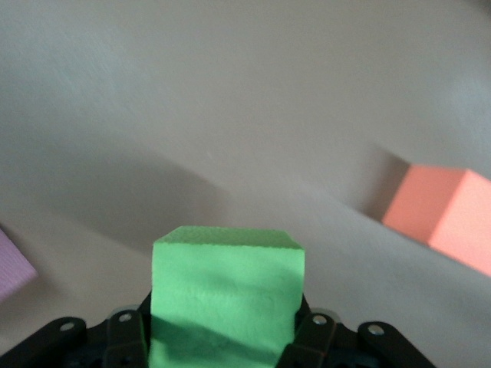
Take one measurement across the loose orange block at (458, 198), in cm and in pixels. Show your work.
Real span ≈ 5.9 cm
Endpoints: (434, 249), (472, 171)
Span in pixels = √((472 − 434)² + (249 − 171)²) = 87 px
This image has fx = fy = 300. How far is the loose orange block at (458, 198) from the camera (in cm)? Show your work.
Distance from the camera = focal length × real span / span in pixels = 300 × 5.9 / 87 = 20.3 cm
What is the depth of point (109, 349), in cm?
8.8
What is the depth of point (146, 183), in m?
0.245
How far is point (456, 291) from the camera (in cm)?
28.5
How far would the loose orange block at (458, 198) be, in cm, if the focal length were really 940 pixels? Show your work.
Distance from the camera = focal length × real span / span in pixels = 940 × 5.9 / 87 = 63.7 cm
